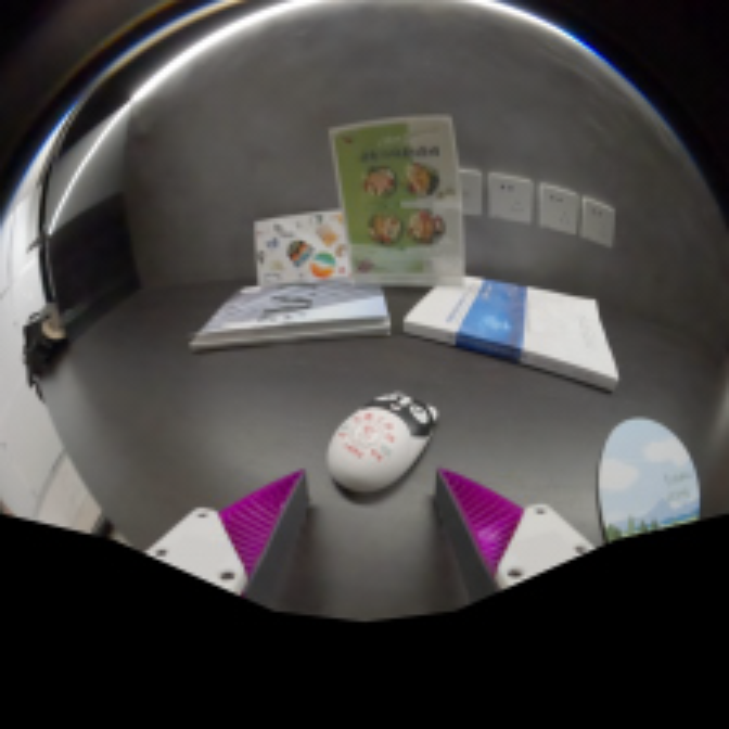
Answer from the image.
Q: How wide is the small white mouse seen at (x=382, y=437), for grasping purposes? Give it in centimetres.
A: Around 6 centimetres
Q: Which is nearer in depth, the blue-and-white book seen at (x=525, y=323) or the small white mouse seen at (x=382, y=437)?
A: The small white mouse
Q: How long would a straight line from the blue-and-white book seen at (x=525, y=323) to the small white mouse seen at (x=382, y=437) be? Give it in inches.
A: Around 11 inches
